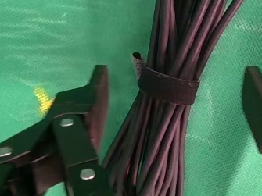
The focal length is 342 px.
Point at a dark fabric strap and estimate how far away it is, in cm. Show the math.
Pixel: (166, 87)
Edges: (136, 71), (195, 99)
Size in the image = √((195 − 136)² + (99 − 71)²) = 65 px
Real size ≈ 3.0 cm
Depth = focal length × real size ÷ size in the image = 342 × 3.0 ÷ 65 = 15.8 cm
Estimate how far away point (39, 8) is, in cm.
16.9
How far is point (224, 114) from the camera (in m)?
0.186
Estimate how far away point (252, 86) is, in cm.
14.9
